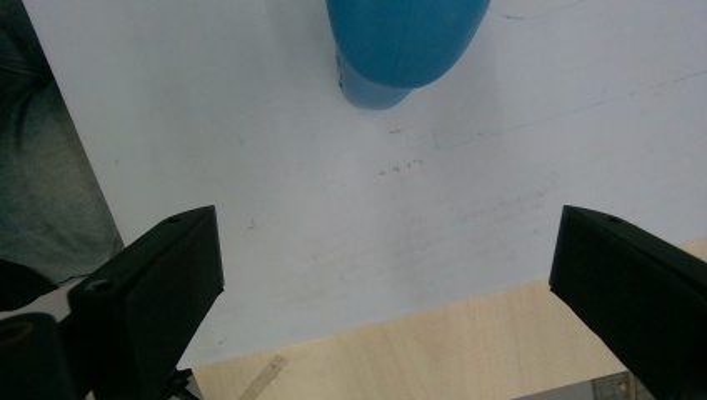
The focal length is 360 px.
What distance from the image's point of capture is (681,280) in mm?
64

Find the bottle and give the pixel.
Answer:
(401, 42)

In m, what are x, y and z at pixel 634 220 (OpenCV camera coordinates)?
(0.217, 0.016, 0.278)

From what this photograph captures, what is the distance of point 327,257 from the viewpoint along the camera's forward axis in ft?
0.918

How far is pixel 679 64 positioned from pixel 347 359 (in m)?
0.331

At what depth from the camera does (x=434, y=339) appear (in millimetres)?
294

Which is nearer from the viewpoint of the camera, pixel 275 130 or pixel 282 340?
pixel 275 130

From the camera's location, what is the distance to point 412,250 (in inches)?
11.02

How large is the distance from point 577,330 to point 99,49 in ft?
1.381

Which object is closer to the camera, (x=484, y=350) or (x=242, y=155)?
(x=242, y=155)

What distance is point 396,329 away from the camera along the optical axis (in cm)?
29.2

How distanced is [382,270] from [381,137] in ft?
0.336

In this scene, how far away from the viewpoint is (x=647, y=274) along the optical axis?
69 mm

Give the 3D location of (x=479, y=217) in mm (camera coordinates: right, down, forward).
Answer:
(96, 14, 276)

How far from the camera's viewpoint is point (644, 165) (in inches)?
10.64

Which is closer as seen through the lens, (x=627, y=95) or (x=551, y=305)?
(x=627, y=95)

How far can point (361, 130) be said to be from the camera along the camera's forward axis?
263 millimetres

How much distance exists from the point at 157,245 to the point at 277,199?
19.8cm
